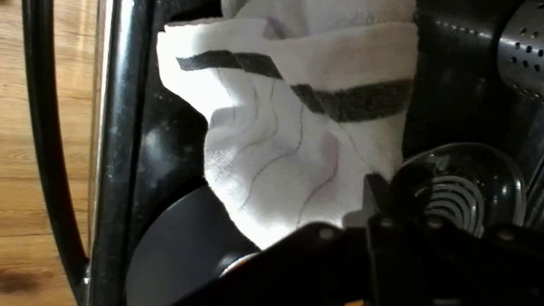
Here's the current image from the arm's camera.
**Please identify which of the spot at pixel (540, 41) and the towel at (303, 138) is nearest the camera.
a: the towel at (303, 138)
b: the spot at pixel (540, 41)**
a

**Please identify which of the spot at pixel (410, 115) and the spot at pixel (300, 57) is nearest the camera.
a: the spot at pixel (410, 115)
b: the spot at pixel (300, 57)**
b

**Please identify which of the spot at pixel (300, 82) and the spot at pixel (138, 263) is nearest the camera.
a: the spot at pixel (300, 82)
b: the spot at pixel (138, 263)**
a

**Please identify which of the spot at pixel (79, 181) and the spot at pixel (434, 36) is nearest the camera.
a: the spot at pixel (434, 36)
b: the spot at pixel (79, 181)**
a

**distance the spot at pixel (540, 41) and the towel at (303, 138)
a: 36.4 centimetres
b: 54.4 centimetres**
a

